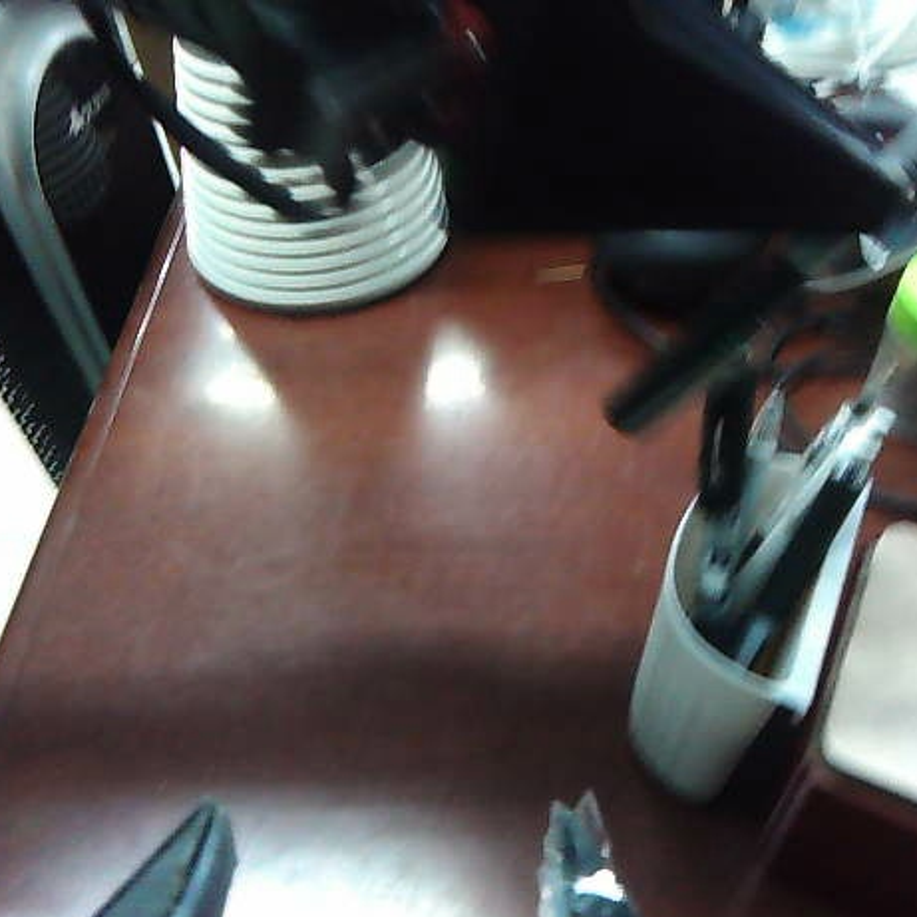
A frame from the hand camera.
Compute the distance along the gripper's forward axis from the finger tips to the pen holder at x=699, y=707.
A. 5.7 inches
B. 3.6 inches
A. 5.7 inches
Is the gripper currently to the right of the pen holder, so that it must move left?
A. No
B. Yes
A. No
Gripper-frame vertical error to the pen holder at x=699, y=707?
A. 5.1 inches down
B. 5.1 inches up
A. 5.1 inches down
